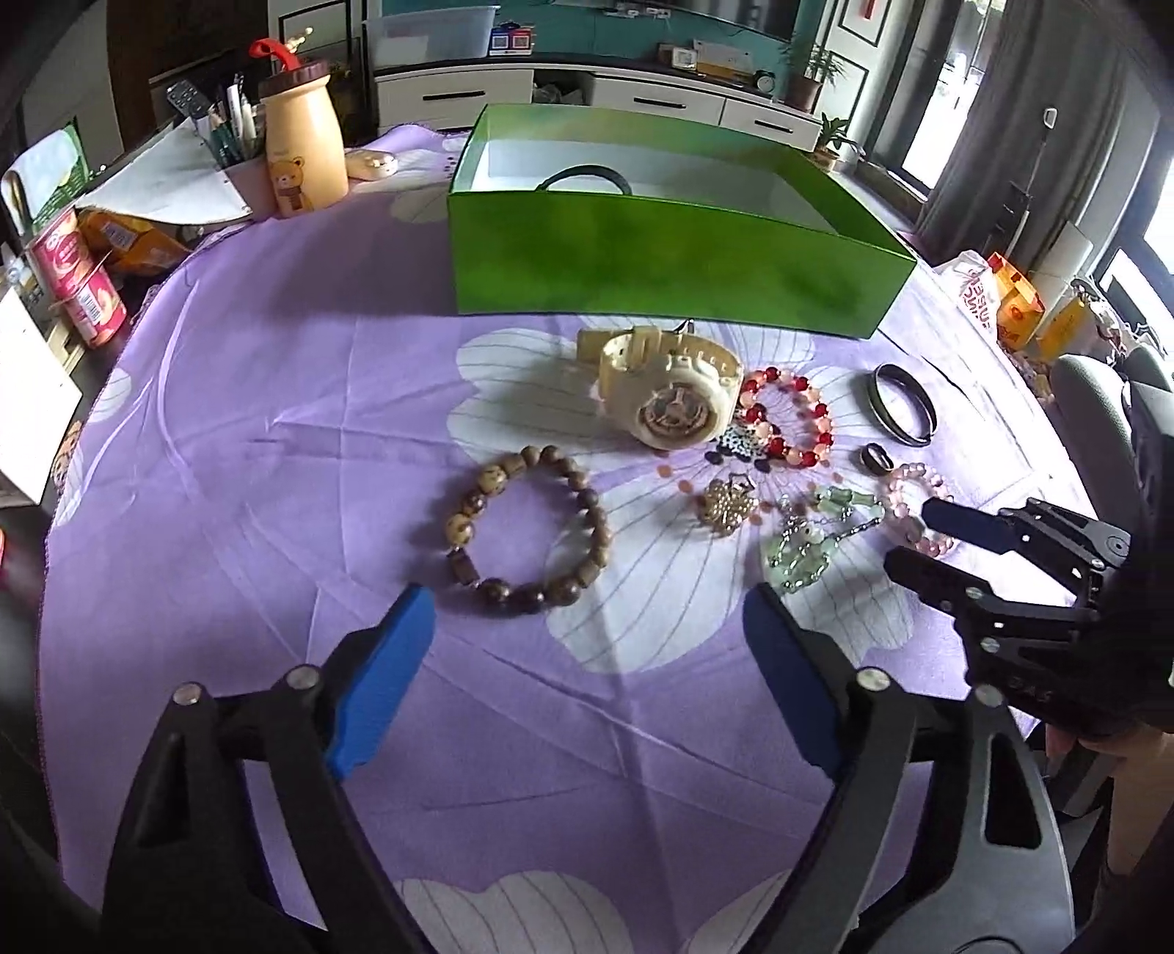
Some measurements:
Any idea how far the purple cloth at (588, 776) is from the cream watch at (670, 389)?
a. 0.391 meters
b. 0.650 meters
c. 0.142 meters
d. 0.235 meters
c.

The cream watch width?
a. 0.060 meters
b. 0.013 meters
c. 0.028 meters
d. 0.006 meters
a.

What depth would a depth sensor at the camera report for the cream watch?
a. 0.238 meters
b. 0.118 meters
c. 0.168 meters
c.

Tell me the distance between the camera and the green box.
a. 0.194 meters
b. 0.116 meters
a.

